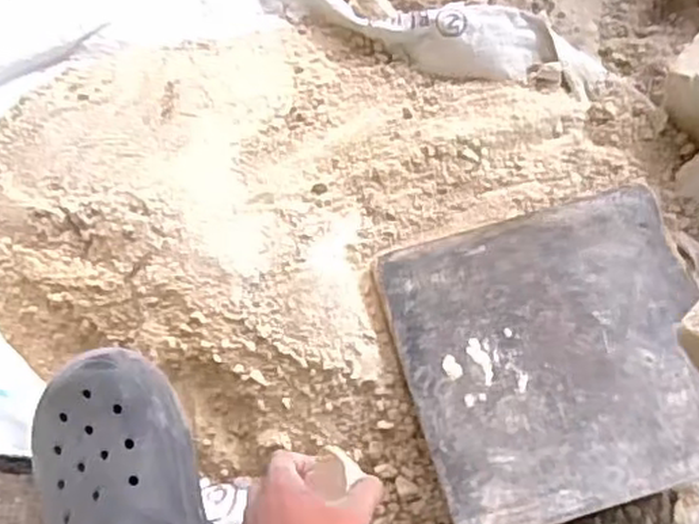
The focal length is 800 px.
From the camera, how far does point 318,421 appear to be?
2.088ft

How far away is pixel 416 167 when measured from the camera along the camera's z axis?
0.69 m

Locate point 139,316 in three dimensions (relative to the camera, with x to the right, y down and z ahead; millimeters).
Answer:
(-170, 45, 668)

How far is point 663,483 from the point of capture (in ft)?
1.85

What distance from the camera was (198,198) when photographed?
69.4cm

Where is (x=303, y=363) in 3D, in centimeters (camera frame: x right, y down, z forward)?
(-3.6, 8.0, 63.5)

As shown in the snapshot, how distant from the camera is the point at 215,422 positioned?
2.170 ft

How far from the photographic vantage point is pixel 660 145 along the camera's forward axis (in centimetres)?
71.0

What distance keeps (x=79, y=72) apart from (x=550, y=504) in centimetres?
58.3

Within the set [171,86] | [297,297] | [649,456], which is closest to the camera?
[649,456]

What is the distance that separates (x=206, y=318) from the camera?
2.138 feet

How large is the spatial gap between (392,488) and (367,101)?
1.174ft

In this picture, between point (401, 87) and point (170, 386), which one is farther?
point (401, 87)

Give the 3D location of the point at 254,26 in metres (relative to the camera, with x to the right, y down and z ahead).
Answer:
(-0.094, -0.235, 0.819)

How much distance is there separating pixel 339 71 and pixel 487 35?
0.15 metres

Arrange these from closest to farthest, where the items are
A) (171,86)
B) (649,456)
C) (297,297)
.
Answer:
(649,456) → (297,297) → (171,86)

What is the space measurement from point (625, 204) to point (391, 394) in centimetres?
25.0

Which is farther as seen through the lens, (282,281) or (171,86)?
(171,86)

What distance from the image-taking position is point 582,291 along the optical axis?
2.066 feet

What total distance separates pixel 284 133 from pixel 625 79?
32.6cm

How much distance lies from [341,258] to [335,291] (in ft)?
0.10

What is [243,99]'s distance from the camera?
762 mm
